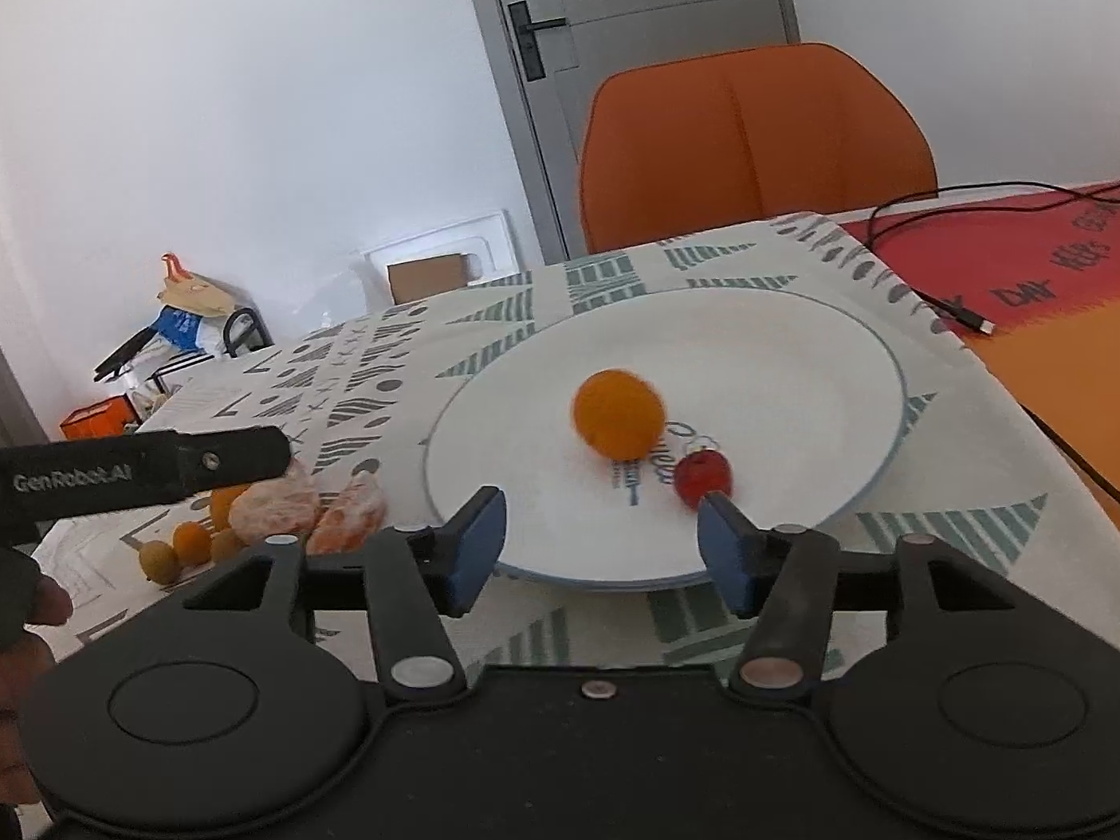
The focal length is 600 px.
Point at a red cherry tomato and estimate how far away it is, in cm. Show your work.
Location: (704, 476)
Edges: (675, 489), (730, 466)
Size in the image = sqrt((730 - 675)**2 + (489 - 466)**2) = 60 px
Physical size ~ 2.3 cm
Distance from the camera = focal length * physical size / size in the image = 600 * 2.3 / 60 = 23.0 cm
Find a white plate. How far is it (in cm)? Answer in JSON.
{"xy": [782, 327], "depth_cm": 29.1}
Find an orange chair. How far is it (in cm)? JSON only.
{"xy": [758, 144], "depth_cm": 74.5}
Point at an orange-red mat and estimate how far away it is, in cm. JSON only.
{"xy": [1061, 312], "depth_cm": 29.4}
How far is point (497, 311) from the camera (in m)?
0.47
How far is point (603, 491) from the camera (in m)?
0.26
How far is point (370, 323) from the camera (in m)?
0.53
